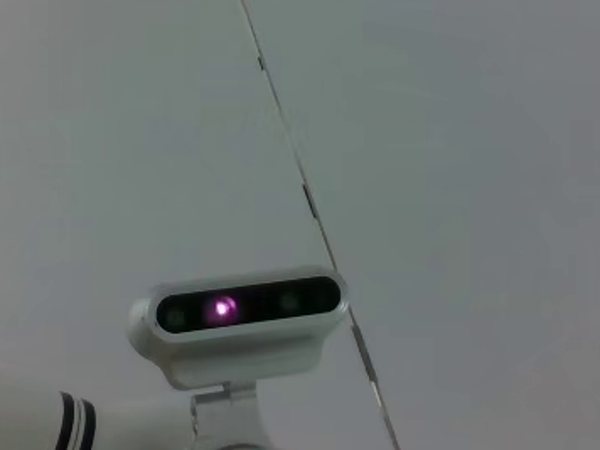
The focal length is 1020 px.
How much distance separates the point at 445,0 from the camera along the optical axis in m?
0.78

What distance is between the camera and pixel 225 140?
0.78 metres

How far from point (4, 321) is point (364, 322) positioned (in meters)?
0.28

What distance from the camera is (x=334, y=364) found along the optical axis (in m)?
0.79

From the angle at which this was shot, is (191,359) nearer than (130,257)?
Yes

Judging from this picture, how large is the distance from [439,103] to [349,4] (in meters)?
0.10

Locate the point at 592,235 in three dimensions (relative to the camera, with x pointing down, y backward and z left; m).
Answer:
(0.007, -0.788, -0.222)

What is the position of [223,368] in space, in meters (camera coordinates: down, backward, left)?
(0.064, -0.455, 0.034)

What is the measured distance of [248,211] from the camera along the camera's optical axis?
0.78 m

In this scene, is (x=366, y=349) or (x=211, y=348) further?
(x=366, y=349)

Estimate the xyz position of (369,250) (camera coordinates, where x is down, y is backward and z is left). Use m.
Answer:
(0.019, -0.783, -0.054)

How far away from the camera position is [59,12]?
2.518ft

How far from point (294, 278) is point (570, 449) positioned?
0.42 meters

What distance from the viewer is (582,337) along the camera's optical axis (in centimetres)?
79.1

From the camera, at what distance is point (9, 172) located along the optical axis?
30.40 inches

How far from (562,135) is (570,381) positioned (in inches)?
7.38

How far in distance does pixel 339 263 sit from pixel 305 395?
0.342 feet

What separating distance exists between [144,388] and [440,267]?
0.25 m

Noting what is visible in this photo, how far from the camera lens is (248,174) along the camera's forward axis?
77.8 centimetres

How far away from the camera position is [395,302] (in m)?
0.79
